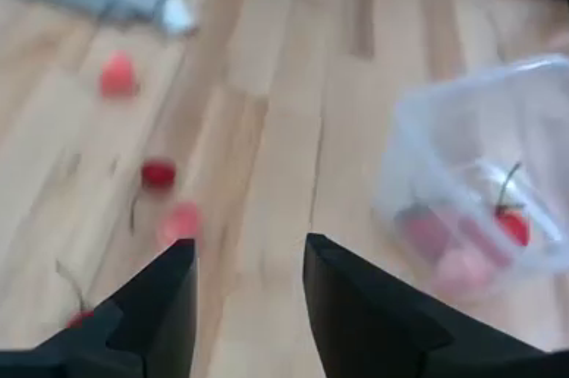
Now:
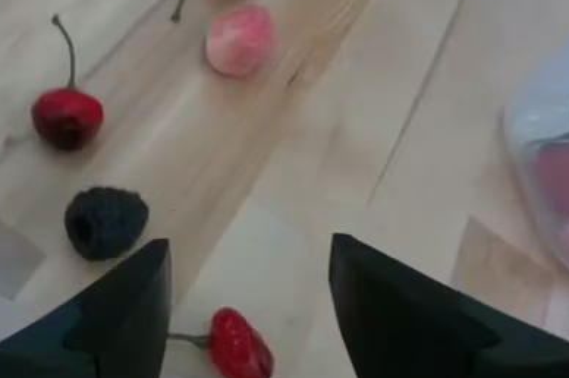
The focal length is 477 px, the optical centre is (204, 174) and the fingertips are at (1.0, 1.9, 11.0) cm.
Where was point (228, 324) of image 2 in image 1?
out of view
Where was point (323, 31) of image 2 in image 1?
[232, 193]
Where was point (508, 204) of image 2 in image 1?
[398, 262]
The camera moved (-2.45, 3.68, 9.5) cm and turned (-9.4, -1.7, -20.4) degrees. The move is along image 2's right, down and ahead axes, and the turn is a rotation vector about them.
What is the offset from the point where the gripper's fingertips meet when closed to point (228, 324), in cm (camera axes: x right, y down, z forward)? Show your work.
In image 1: out of view, so can't triangulate
Depth ≈ 14.9 cm
Right of the camera = (x - centre x) · depth / focal length = (228 - 204) · 14.9 / 477 = 0.7 cm
Down from the camera = (y - centre y) · depth / focal length = (324 - 174) · 14.9 / 477 = 4.7 cm
Offset = (right, down, depth) - fingertips = (0.7, 4.7, 14.9) - (1.0, 1.9, 11.0) = (-0.3, 2.8, 3.9) cm
Between the fingers? no
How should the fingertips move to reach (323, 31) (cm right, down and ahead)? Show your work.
In image 1: (232, 193)
Lens distortion: small
With the camera's turn undone = (232, 193) rotated by (9.4, 1.7, 20.4) degrees = (252, 127)
Shift in y = 127 - 31 = 96 px
Pixels from centre = 127 - 174 = -47 px
Depth = (focal length · move down - pixels from centre · move ahead) / shift = (477 · 3.68 - (-47) · 9.5) / 96 = (1755.36 - (-446.5)) / 96 = 2201.86 / 96 = 22.9 cm
Right of the camera = (x - centre x) · depth / focal length = (323 - 204) · 22.9 / 477 = 5.7 cm
Down from the camera = (y - centre y) · depth / focal length = (31 - 174) · 22.9 / 477 = -6.9 cm
Offset = (right, down, depth) - fingertips = (5.7, -6.9, 22.9) - (1.0, 1.9, 11.0) = (4.7, -8.8, 11.9) cm
Between the fingers? no
